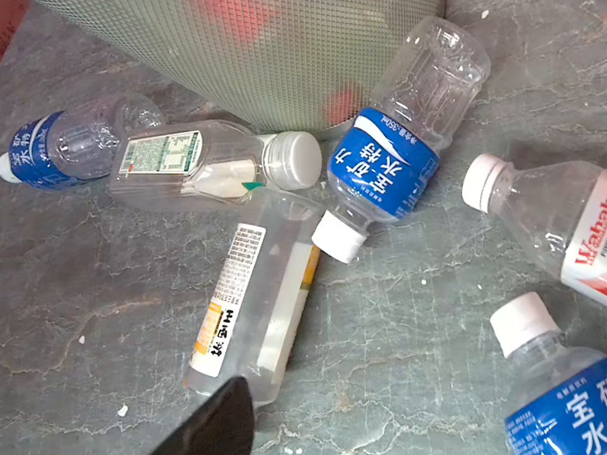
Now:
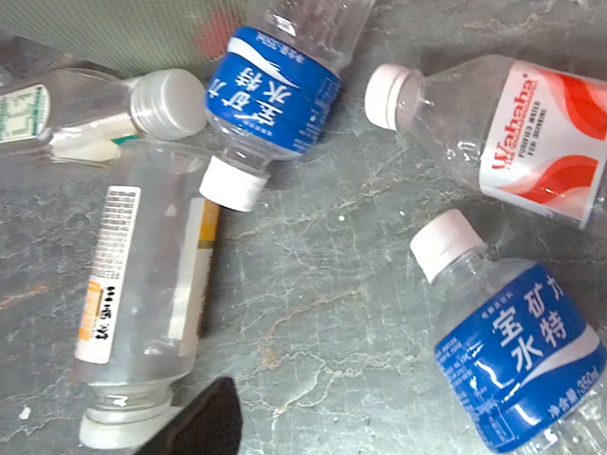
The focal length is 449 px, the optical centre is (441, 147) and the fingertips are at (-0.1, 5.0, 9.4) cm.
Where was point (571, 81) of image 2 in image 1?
out of view
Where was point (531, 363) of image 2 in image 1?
[600, 449]
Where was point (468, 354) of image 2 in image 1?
[541, 430]
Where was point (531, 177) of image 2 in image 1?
out of view
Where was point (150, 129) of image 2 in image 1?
[274, 178]
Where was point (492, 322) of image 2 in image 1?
[566, 403]
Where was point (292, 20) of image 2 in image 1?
[411, 108]
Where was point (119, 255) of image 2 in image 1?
[241, 284]
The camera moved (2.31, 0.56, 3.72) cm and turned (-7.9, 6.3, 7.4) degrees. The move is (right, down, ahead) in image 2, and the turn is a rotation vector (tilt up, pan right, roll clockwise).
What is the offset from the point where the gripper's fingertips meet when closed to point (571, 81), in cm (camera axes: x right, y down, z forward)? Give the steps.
Match in image 1: out of view, so can't triangulate
Depth ≈ 19.3 cm
Right of the camera ≈ 5.6 cm
Down from the camera ≈ -2.6 cm
Offset = (right, down, depth) - fingertips = (5.6, -2.6, 19.3) - (-0.1, 5.0, 9.4) = (5.7, -7.6, 9.9) cm
Would closing now pinch that exact spot? no
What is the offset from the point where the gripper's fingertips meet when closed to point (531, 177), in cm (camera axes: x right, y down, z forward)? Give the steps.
Match in image 1: out of view, so can't triangulate
Depth ≈ 18.8 cm
Right of the camera = (x - centre x) · depth / focal length = (531 - 441) · 18.8 / 449 = 3.8 cm
Down from the camera = (y - centre y) · depth / focal length = (177 - 147) · 18.8 / 449 = 1.3 cm
Offset = (right, down, depth) - fingertips = (3.8, 1.3, 18.8) - (-0.1, 5.0, 9.4) = (3.9, -3.7, 9.4) cm
Would closing now pinch that exact spot? no
